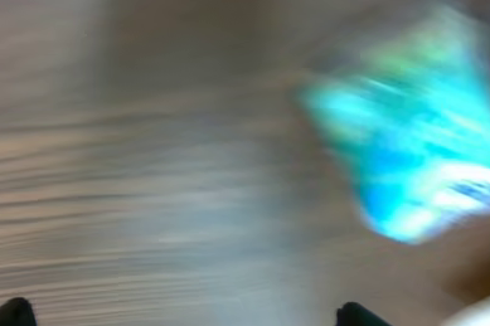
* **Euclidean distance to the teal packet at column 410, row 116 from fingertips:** 10.0 cm
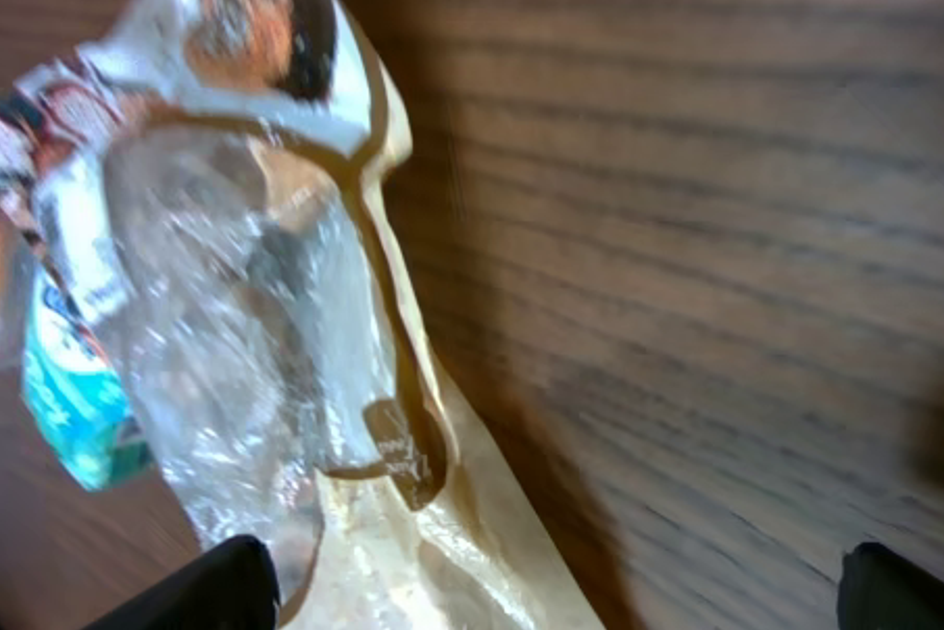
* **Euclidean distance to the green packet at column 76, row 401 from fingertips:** 19.4 cm
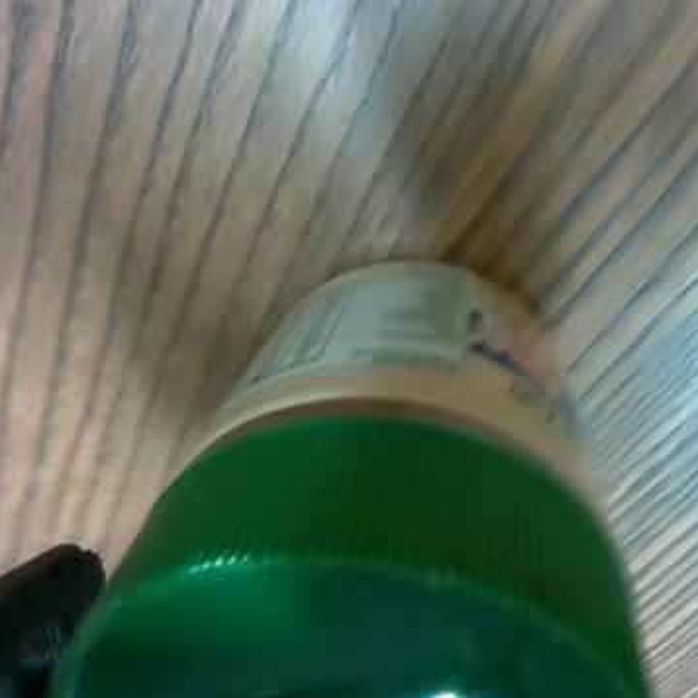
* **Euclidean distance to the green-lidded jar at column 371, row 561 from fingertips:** 4.4 cm
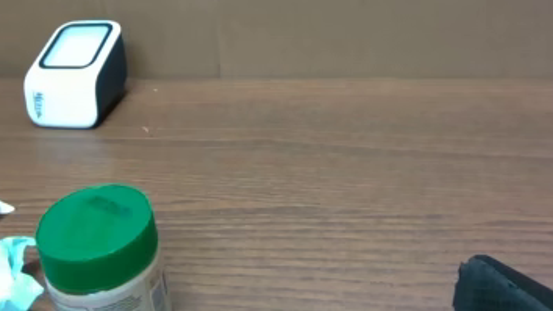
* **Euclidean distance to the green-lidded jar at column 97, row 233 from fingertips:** 19.3 cm
